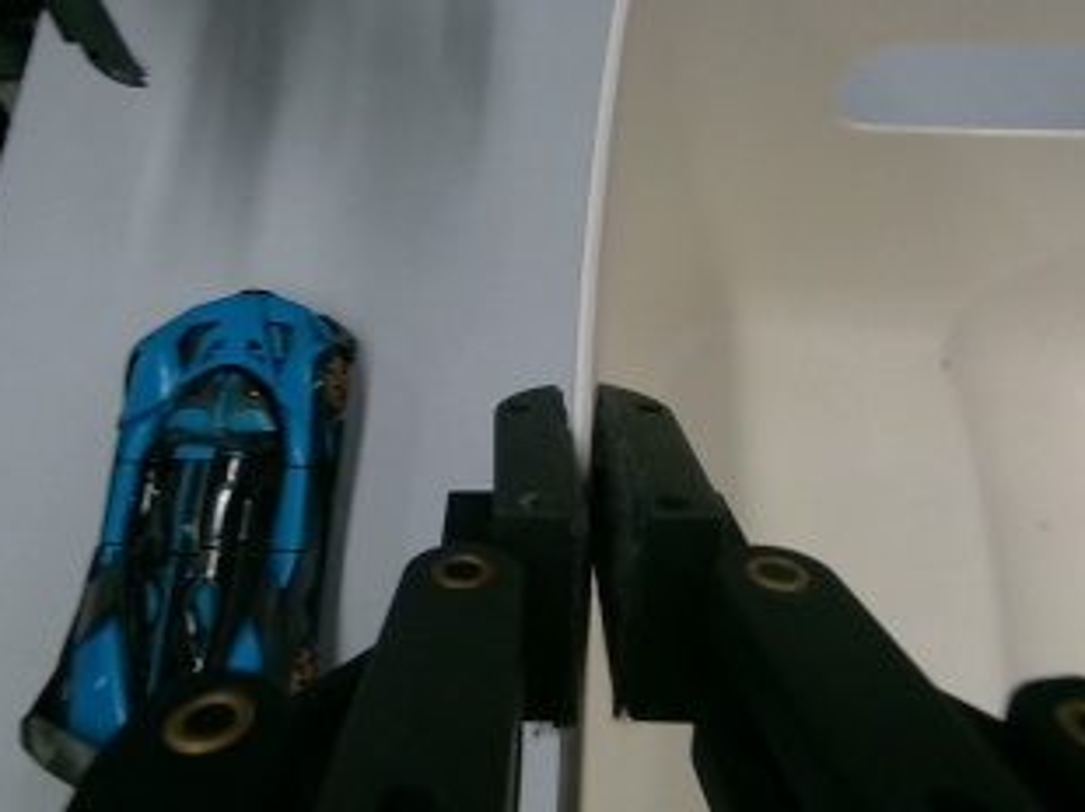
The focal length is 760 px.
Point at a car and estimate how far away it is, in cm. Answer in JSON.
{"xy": [215, 498], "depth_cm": 21.9}
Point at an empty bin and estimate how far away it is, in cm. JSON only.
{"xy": [848, 323], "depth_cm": 24.0}
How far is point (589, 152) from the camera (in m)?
0.282
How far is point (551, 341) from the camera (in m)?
0.258
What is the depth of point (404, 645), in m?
0.061
